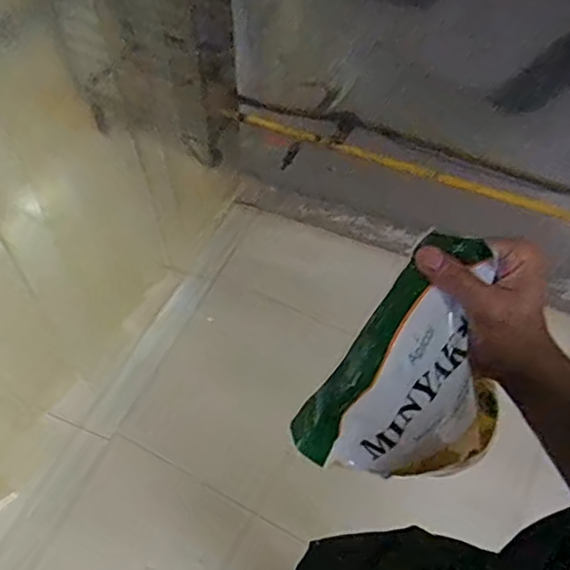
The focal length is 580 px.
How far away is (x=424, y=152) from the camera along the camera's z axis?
1.79m

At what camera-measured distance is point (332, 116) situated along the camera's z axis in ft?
6.36

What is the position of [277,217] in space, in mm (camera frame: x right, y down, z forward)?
(-29, -253, 2187)

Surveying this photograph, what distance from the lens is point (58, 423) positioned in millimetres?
1635

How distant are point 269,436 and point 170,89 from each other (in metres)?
1.27

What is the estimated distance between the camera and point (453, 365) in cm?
40.2

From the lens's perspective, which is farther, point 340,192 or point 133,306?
point 340,192

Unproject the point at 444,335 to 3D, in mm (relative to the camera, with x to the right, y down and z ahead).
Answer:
(110, 35, 399)

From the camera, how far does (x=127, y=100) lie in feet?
7.25

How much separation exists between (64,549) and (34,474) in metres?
0.21

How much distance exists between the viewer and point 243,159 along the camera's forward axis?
2.13 meters

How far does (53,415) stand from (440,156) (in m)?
1.36

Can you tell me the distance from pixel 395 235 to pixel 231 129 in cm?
70.8

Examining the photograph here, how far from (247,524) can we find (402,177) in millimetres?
1173

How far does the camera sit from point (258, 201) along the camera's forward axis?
7.354 ft

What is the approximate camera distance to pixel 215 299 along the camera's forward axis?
188.6cm

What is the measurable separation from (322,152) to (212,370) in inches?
32.25

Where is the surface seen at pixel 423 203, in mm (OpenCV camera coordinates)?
(475, -280, 1981)

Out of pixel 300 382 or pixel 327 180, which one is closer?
pixel 300 382

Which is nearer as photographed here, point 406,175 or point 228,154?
point 406,175

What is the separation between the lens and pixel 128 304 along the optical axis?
1.79 m
